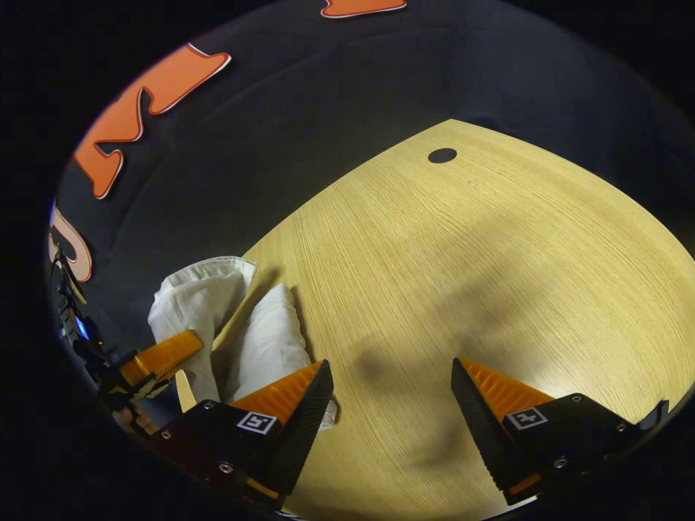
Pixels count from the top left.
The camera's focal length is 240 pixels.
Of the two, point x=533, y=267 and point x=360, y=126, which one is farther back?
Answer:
Point x=360, y=126 is more distant.
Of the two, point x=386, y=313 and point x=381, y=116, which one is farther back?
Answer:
Point x=381, y=116 is more distant.
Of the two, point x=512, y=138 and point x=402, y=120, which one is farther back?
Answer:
Point x=402, y=120 is more distant.
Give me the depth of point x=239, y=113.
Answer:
The depth is 28.5 cm.
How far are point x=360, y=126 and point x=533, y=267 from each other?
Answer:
About 40.6 cm apart.
